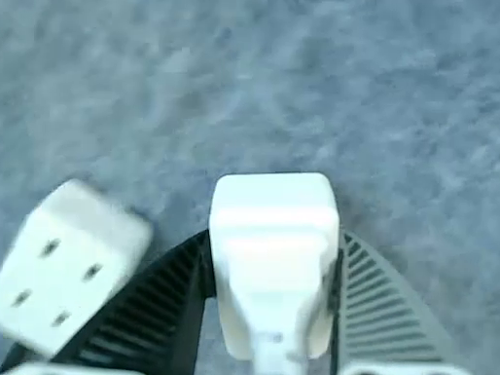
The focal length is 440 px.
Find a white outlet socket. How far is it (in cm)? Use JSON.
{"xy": [62, 265], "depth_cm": 12.4}
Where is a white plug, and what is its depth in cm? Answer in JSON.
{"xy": [273, 252], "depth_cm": 10.7}
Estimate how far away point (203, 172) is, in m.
0.127
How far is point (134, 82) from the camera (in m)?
0.123
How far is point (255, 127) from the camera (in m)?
0.121
